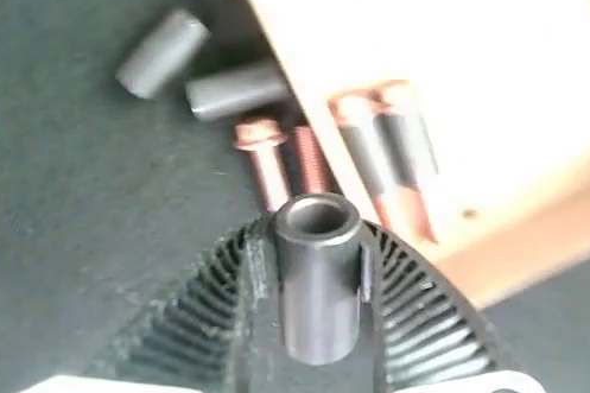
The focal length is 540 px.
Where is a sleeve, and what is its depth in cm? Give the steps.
Position in the image: (319, 286)
Opposite edges: (316, 195), (329, 362)
Size in the image = √((329 − 316)² + (362 − 195)²) = 168 px
True size ≈ 4.1 cm
Distance = focal length × true size ÷ size in the image = 540 × 4.1 ÷ 168 = 13.2 cm
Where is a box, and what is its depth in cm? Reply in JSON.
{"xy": [524, 49], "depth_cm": 25.4}
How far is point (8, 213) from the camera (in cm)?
22.0
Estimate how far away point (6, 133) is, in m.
0.214
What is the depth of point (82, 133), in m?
0.220
